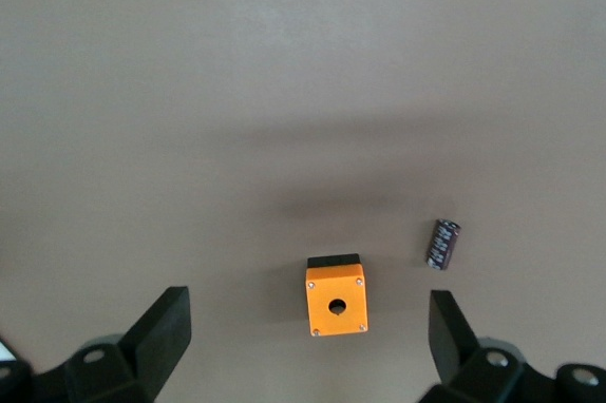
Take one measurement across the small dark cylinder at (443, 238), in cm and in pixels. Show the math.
Real span ≈ 6.6 cm
Opposite edges: (434, 268), (449, 220)
Apparent span = √((449 - 434)² + (268 - 220)²) = 50 px
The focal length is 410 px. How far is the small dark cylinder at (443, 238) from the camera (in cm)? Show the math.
Distance from the camera = focal length · real span / apparent span = 410 · 6.6 / 50 = 54.1 cm
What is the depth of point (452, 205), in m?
0.551
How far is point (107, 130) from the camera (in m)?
0.507
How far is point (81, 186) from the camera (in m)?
0.520
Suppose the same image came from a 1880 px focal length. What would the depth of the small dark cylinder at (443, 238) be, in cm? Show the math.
Distance from the camera = focal length · real span / apparent span = 1880 · 6.6 / 50 = 248.2 cm
